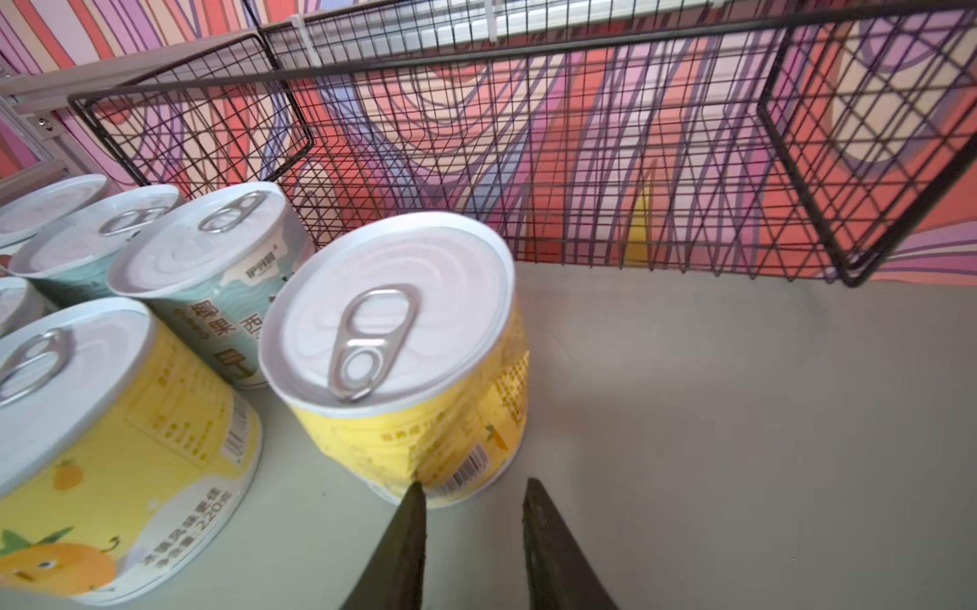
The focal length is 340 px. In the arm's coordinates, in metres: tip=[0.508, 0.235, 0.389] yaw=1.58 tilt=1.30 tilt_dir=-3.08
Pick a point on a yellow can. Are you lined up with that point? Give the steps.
Yellow can: at (395, 354)
Where the gripper would land if lowered straight down: (477, 528)
Offset right in the picture ≈ -0.010 m
Offset up in the picture ≈ 0.018 m
Picture right, in the arm's axes = (cos(yaw), sin(yaw)) = (cos(1.58), sin(1.58)) = (-0.009, 1.000)
Picture up, in the arm's axes = (-sin(yaw), cos(yaw)) = (-1.000, -0.009)
Move = offset right × picture right + offset up × picture up = -0.010 × (-0.009, 1.000) + 0.018 × (-1.000, -0.009) = (-0.018, -0.010) m
New position = tip + move = (0.508, 0.235) + (-0.018, -0.010) = (0.490, 0.225) m
Distance to move = √((-0.018)² + (-0.010)²) = 0.021 m
Lined up (within 0.02 m)? 0.021 ≥ 0.02, so no
